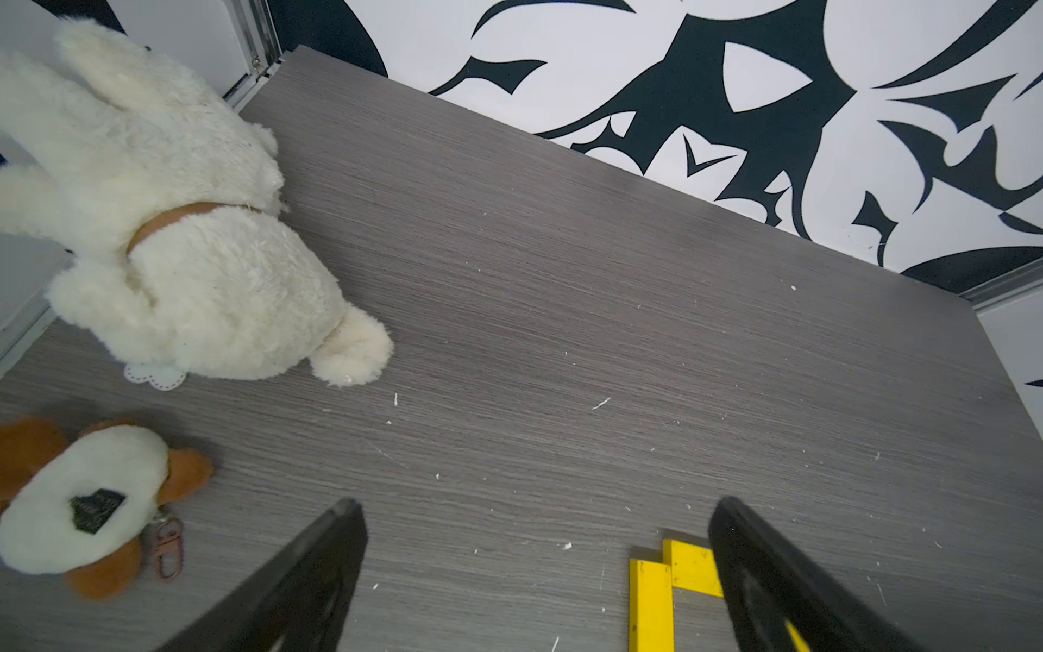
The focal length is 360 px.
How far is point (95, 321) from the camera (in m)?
0.188
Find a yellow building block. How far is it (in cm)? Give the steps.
Location: (649, 576)
Edges: (630, 605), (672, 605)
Apparent size = 672 - 630 = 42 px
Actual size ≈ 3.3 cm
Depth = focal length × actual size / apparent size = 360 × 3.3 / 42 = 28.3 cm
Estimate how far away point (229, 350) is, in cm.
21.6
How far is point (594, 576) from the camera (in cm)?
28.5
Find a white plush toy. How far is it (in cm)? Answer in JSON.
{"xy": [193, 283], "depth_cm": 20.7}
